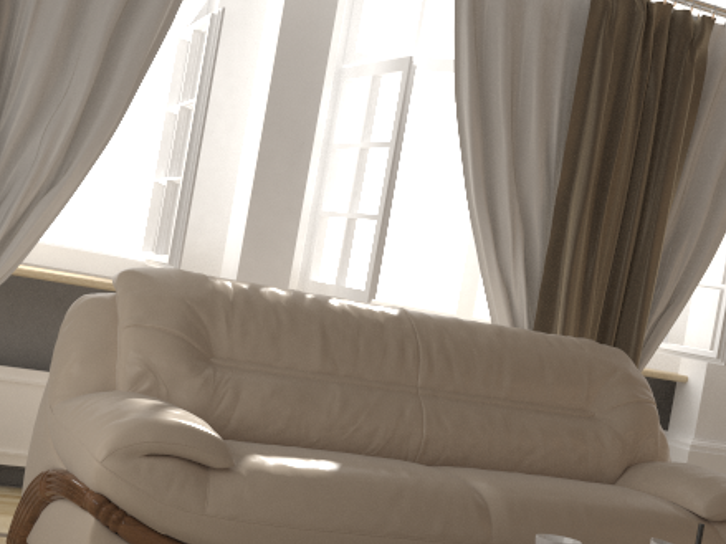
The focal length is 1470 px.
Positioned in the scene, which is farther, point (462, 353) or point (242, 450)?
point (462, 353)

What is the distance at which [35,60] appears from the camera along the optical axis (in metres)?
4.73

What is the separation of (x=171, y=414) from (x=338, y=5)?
264cm

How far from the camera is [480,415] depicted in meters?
4.44

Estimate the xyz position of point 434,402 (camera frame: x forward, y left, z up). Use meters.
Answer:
(4.41, -0.21, -0.39)

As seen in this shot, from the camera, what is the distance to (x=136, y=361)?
408cm

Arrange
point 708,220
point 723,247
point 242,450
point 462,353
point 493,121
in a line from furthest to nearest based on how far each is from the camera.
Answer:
point 723,247, point 708,220, point 493,121, point 462,353, point 242,450

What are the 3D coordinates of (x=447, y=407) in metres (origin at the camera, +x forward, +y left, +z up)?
(4.42, -0.25, -0.41)

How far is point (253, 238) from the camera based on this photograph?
5.41 m

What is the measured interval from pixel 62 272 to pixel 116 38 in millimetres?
1056

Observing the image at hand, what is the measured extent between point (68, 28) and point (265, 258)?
1120 mm

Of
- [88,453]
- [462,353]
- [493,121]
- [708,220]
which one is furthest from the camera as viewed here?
[708,220]

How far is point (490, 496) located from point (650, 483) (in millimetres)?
769

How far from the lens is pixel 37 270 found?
5256 millimetres

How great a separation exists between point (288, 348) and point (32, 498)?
82cm

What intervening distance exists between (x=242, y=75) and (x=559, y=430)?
2034 mm

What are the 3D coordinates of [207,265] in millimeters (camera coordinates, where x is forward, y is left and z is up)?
(5724, 590, 23)

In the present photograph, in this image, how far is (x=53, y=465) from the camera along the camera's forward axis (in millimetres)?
3979

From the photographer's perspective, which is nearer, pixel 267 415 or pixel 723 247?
pixel 267 415

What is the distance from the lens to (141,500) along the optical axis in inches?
138

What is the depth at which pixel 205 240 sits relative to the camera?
5.72 m

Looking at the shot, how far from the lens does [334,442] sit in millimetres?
4256

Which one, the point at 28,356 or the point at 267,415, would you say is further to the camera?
the point at 28,356
